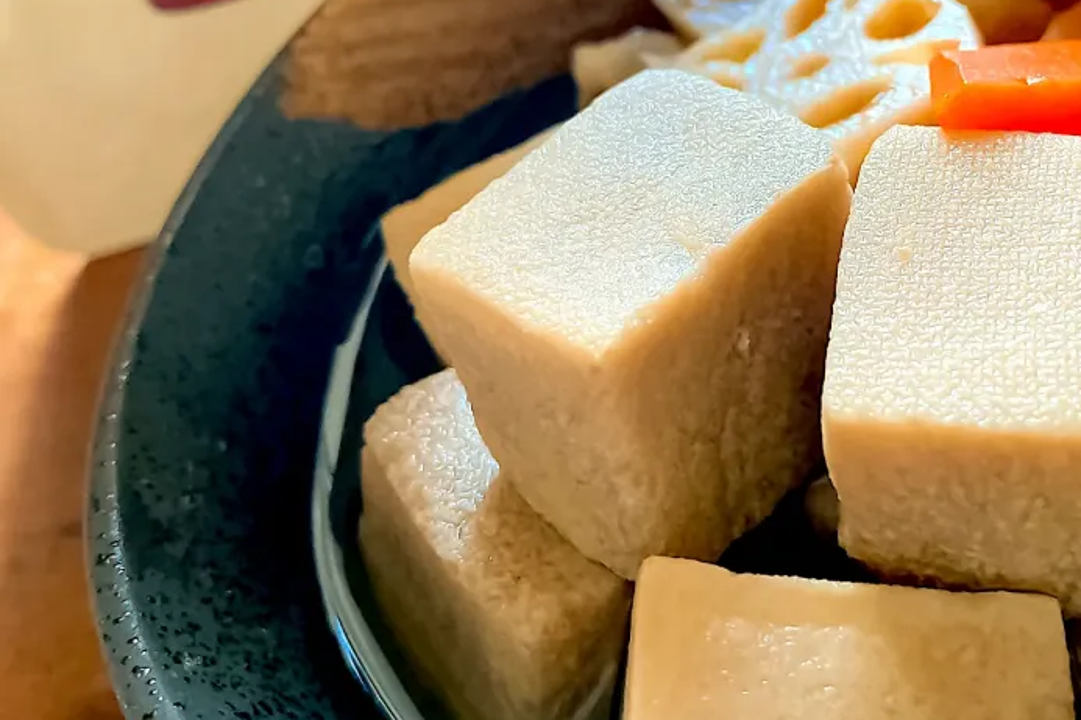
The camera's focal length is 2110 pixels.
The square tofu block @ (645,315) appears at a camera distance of one hundred thirty-eight millimetres.
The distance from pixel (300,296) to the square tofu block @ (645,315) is forty-seven millimetres.
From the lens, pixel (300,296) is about one hundred seventy-four millimetres away.
